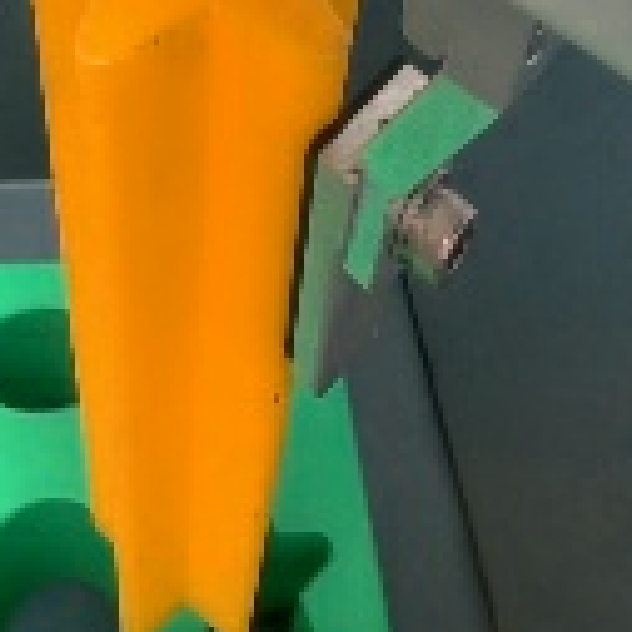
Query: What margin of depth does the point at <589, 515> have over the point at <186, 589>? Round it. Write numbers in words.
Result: ten centimetres
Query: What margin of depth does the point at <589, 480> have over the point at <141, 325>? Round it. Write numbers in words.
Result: seventeen centimetres
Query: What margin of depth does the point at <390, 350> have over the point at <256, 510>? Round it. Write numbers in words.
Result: twenty-one centimetres
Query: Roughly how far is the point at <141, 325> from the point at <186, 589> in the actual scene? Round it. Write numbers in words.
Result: nine centimetres
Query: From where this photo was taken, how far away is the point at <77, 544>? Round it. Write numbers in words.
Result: twenty-eight centimetres
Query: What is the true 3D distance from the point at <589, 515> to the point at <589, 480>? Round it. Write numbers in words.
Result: one centimetre
